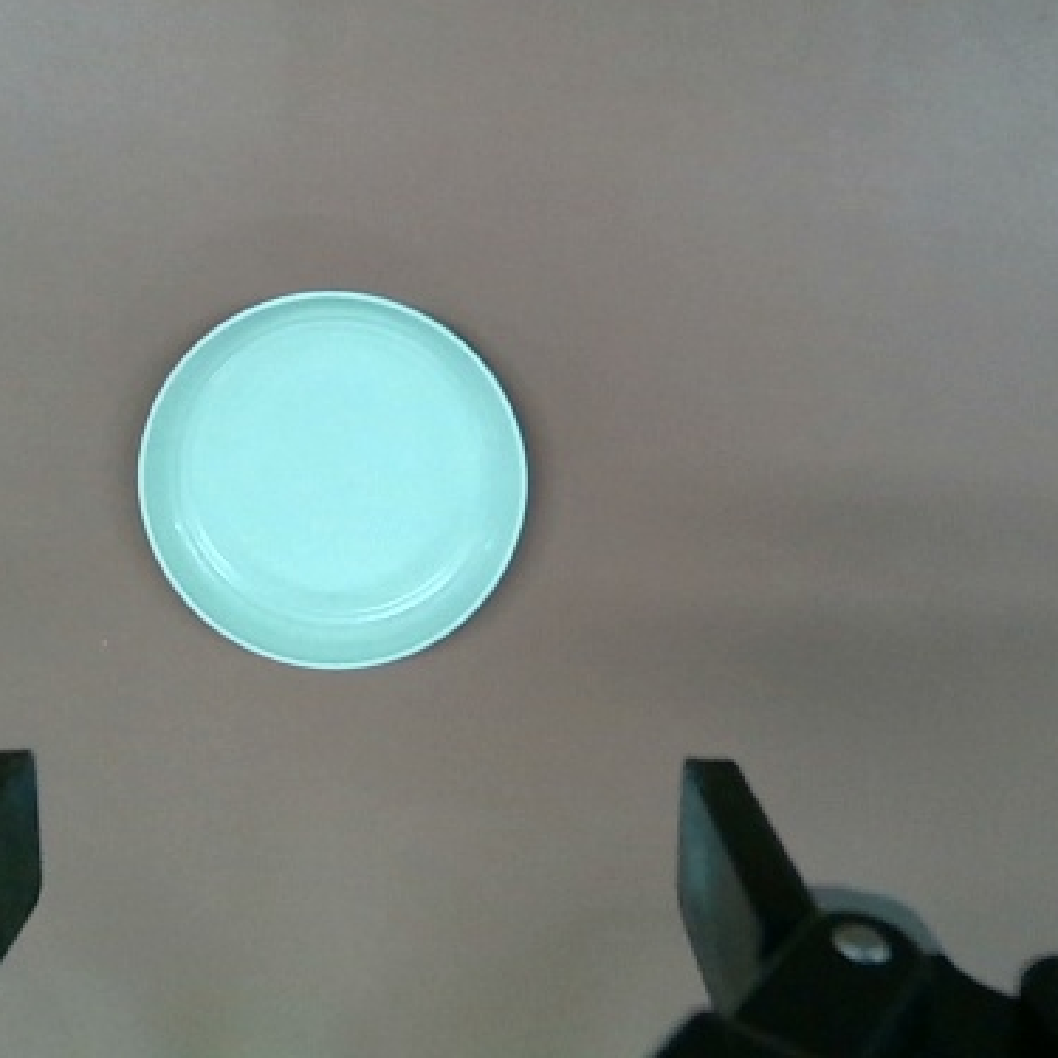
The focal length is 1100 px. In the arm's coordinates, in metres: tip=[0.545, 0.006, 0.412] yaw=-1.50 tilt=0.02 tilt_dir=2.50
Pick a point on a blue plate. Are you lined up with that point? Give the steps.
Blue plate: pixel (331, 450)
Where the gripper would land: (425, 394)
Error right in the image: about -0.050 m
Error up in the image: about -0.030 m
Image right, in the arm's axes = (cos(yaw), sin(yaw)) = (cos(-1.50), sin(-1.50)) = (0.071, -0.997)
Image up, in the arm's axes = (-sin(yaw), cos(yaw)) = (0.997, 0.071)
Move = error right * image right + error up * image up = -0.050 * (0.071, -0.997) + (-0.030) * (0.997, 0.071) = (-0.033, 0.048) m
Target = tip + move = (0.545, 0.006) + (-0.033, 0.048) = (0.512, 0.054) m
Distance to move = sqrt((-0.033)^2 + 0.048^2) = 0.058 m
Lined up (within 0.02 m)? 0.058 >= 0.02, so no
